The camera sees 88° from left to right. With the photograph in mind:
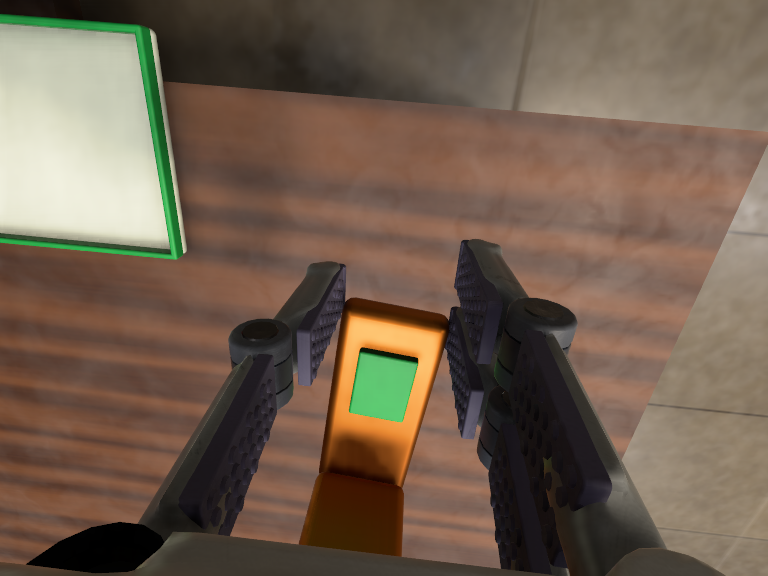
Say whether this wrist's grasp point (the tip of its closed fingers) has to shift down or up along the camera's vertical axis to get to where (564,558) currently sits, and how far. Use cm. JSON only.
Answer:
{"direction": "down", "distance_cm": 2.9}

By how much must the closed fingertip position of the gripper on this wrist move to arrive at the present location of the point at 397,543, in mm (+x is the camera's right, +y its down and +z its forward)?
(1, 90, 23)

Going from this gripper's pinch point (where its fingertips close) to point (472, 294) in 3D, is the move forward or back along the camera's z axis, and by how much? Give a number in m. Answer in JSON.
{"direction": "back", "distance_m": 0.021}

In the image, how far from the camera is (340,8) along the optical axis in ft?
2.998

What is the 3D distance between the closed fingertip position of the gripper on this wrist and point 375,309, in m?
0.013

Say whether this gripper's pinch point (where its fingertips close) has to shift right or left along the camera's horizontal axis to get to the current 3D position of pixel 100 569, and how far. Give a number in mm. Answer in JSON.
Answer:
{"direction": "left", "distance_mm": 38}

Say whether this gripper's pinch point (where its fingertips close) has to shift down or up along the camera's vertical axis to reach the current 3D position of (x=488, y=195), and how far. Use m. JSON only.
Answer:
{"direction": "up", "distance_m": 0.080}

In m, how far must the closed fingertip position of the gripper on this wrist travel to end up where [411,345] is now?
0.019

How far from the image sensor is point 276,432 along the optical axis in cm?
42.6

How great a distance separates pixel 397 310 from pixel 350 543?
0.091 meters

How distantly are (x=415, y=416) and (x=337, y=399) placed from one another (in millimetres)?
32

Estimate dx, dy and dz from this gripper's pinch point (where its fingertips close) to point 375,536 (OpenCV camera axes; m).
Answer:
(-0.007, 0.088, 0.024)

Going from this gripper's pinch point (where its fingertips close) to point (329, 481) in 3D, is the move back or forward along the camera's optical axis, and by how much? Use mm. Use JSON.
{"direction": "forward", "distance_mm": 41}

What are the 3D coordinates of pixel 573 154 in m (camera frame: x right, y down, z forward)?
(0.139, -0.098, 0.289)

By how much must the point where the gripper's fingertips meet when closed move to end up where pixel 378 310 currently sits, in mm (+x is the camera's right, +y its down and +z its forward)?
(-6, -1, 11)

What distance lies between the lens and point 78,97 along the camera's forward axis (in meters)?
0.288

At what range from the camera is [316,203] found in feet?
1.041

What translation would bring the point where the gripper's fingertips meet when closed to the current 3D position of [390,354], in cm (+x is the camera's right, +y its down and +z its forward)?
(-0.2, 1.6, 1.4)

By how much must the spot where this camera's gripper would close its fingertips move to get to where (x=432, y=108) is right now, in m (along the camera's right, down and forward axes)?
(0.031, -0.137, 0.152)

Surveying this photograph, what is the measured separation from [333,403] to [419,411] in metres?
0.035
